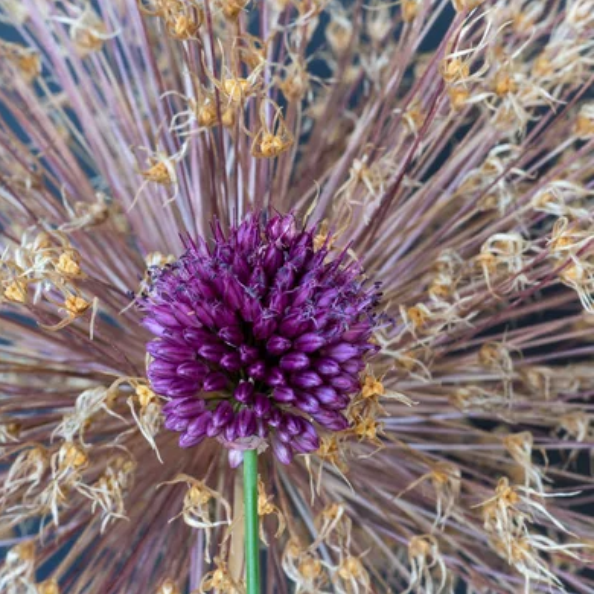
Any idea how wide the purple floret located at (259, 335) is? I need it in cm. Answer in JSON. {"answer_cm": 3.1}
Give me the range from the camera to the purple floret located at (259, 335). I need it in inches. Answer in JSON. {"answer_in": 7.5}
